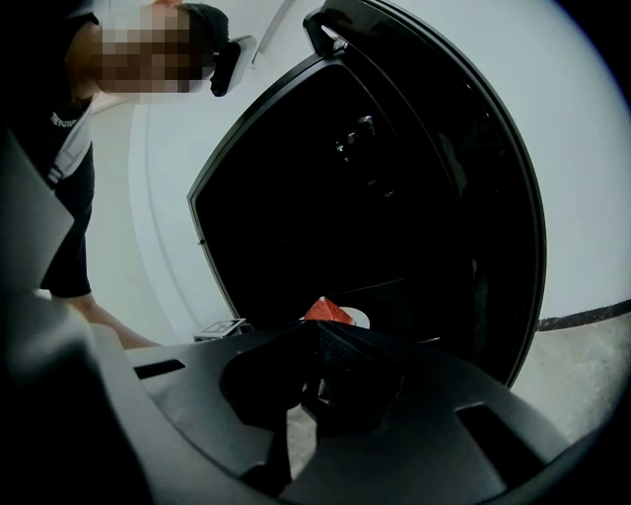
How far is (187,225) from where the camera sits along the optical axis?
514 millimetres

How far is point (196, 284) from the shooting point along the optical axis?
0.511 meters

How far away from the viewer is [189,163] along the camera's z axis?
518mm

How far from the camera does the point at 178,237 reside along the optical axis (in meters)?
0.489

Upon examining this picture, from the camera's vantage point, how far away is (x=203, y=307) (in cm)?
51.3

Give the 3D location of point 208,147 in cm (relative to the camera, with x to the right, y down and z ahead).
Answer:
(-55.7, -53.6, 56.8)

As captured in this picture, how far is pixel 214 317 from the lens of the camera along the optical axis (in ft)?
1.743

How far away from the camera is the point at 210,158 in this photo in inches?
6.95

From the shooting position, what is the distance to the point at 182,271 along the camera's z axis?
19.09 inches

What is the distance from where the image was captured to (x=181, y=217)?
0.500 m
